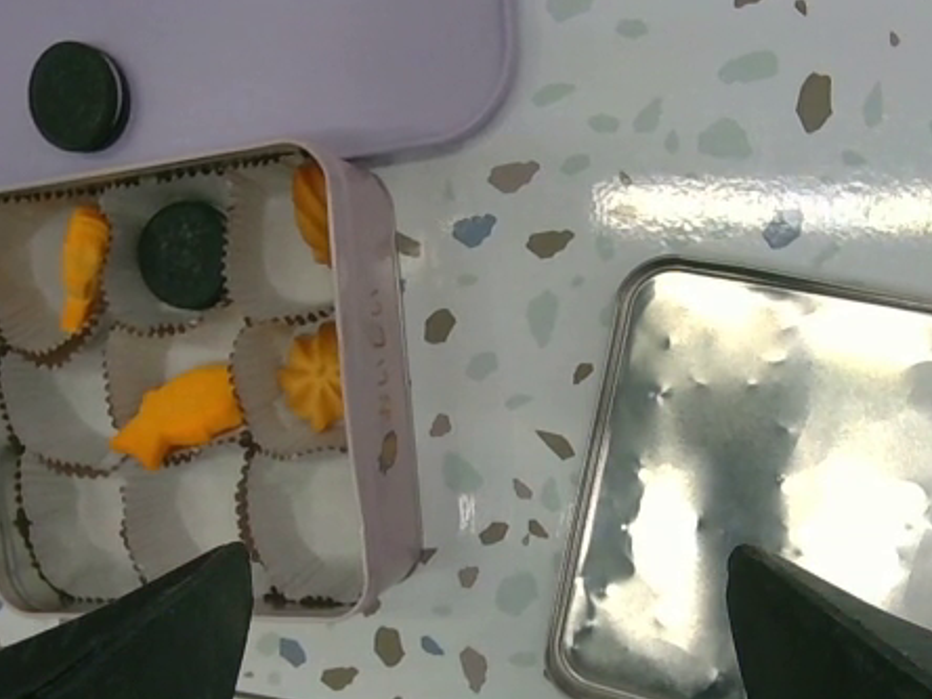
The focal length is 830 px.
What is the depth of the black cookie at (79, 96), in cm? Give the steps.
Real size: about 4.6 cm
Opposite edges: (79, 45), (79, 152)
Size in pixels = 152 - 45 = 107 px
Depth = focal length * real size / size in pixels = 830 * 4.6 / 107 = 35.7 cm
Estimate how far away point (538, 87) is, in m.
0.325
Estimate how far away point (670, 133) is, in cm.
31.5
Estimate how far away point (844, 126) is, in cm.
29.9
